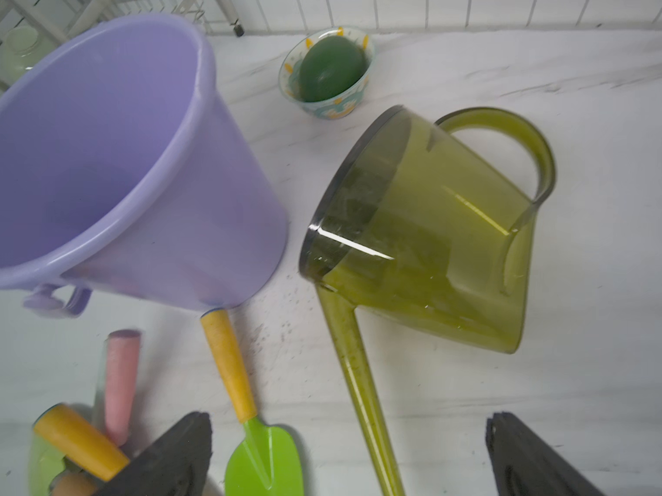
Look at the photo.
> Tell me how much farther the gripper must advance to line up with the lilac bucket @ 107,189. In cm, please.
around 23.8 cm
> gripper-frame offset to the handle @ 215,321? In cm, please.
left 13.1 cm / down 8.6 cm / forward 16.4 cm
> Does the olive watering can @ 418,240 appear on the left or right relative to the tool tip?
right
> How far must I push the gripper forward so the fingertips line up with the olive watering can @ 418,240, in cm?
around 12.4 cm
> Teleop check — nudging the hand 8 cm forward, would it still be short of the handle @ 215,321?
yes
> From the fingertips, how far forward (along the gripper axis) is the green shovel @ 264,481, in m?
around 0.083 m
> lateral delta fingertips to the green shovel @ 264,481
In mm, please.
left 74 mm
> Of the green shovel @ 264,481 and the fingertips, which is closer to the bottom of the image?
the green shovel @ 264,481
